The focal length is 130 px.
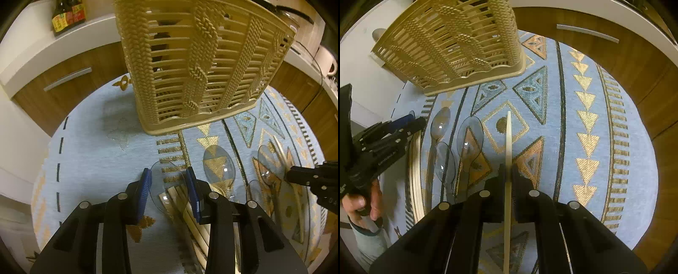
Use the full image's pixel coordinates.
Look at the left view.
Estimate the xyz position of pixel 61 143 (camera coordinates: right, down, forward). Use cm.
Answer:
(-16.1, 0.5, 14.5)

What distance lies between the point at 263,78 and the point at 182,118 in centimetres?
11.5

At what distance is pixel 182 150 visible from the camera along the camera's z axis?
14.2 cm

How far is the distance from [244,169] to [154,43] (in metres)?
0.151

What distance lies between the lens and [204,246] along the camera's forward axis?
0.308 feet

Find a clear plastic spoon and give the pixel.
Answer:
(166, 185)

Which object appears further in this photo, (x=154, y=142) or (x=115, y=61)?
(x=115, y=61)

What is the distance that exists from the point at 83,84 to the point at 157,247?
1.045 feet

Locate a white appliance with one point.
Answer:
(327, 61)

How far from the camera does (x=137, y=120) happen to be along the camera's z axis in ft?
0.526

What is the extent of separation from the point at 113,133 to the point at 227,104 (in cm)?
14.4

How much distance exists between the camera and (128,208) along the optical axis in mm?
69

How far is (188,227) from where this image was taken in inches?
4.13

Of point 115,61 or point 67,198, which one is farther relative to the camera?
point 115,61

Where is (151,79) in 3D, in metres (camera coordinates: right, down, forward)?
(-0.012, -0.043, 0.085)

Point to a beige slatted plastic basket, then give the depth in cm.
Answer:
[198, 69], 8.4 cm

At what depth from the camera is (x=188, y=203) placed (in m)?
0.117

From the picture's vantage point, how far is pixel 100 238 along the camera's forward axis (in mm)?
94

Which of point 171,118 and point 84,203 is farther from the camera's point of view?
point 171,118

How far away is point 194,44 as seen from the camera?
0.211 feet
